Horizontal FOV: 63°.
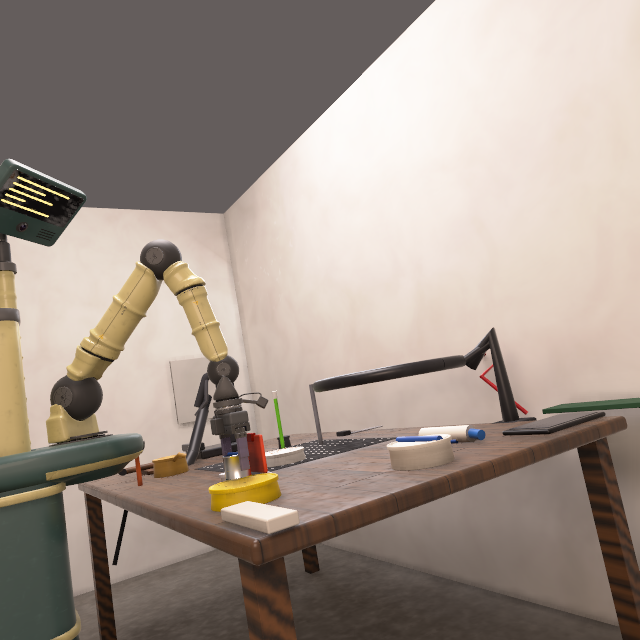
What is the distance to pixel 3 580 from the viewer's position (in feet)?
3.281

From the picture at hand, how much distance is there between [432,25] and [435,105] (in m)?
0.340

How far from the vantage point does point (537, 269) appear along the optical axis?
6.247 ft

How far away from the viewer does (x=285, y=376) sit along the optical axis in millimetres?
3540

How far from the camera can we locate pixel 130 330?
1.254 metres

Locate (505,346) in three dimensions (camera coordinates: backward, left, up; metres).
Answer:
(-2.043, -0.733, -0.105)

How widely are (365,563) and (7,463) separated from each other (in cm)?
222.0

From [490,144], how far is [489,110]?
5.17 inches

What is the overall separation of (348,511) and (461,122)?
1777mm

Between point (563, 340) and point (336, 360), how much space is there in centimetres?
141.9

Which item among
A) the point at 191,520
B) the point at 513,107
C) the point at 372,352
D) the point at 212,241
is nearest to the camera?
the point at 191,520

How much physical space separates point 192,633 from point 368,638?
0.839 m

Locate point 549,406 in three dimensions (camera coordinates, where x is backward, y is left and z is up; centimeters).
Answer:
(-190.3, -84.4, -31.8)

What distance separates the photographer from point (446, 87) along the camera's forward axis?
2198 millimetres

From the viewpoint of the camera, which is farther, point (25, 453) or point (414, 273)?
point (414, 273)

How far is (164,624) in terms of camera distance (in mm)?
2455

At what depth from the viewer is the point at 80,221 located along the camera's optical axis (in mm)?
3595

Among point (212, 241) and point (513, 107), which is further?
point (212, 241)

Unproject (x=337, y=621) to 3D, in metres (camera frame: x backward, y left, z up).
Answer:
(-2.163, -0.073, -1.261)

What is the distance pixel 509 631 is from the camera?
6.043 ft

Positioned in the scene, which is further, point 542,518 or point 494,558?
point 494,558

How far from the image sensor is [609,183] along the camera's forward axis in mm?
1670

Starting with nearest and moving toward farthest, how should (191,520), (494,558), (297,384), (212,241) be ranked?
(191,520) → (494,558) → (297,384) → (212,241)
